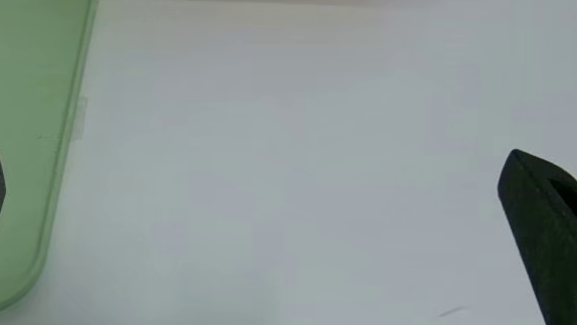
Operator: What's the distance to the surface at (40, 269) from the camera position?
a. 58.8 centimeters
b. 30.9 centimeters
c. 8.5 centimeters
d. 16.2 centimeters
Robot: b
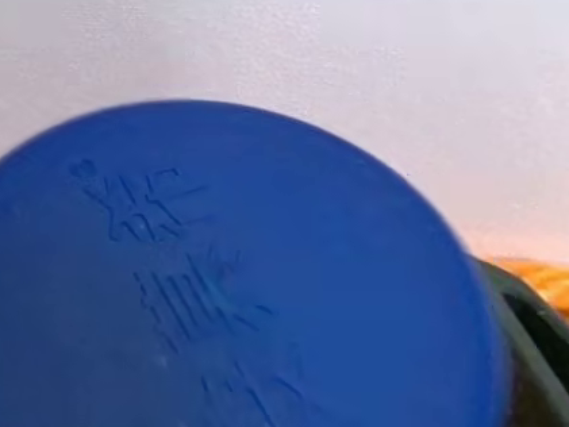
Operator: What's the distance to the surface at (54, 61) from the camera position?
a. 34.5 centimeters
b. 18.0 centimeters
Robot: b
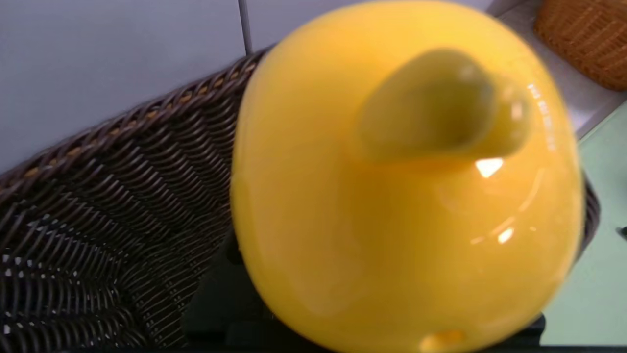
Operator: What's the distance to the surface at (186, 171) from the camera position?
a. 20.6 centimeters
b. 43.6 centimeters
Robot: a
